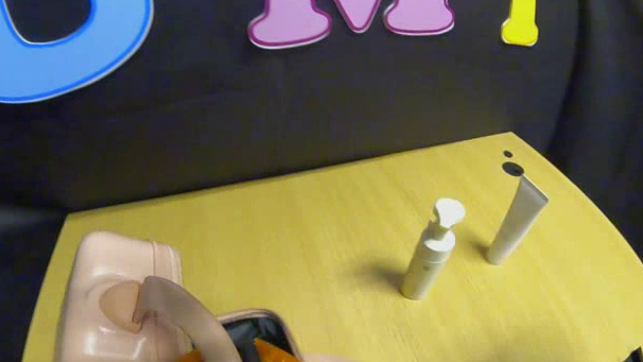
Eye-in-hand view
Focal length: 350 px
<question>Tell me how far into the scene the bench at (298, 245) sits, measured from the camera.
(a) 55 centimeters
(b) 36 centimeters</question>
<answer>a</answer>
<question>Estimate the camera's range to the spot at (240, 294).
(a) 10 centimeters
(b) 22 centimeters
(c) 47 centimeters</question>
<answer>c</answer>
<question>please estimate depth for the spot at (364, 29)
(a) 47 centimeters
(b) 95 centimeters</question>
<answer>a</answer>
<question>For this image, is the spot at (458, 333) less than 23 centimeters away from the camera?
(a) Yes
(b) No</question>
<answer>b</answer>
